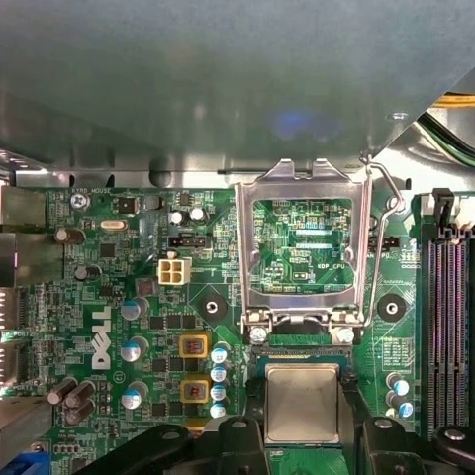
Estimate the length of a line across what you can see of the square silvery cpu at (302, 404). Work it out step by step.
Real span ≈ 3.1 cm
Edge pixels: (302, 364), (302, 442)
Apparent span = 442 − 364 = 78 px
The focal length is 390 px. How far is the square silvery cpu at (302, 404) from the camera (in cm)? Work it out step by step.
Depth = focal length × real span ÷ apparent span = 390 × 3.1 ÷ 78 = 15.5 cm
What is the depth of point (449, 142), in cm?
15.6
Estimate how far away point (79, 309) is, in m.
0.16
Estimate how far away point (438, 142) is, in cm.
15.6
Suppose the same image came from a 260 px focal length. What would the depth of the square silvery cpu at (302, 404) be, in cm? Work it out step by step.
Depth = focal length × real span ÷ apparent span = 260 × 3.1 ÷ 78 = 10.3 cm
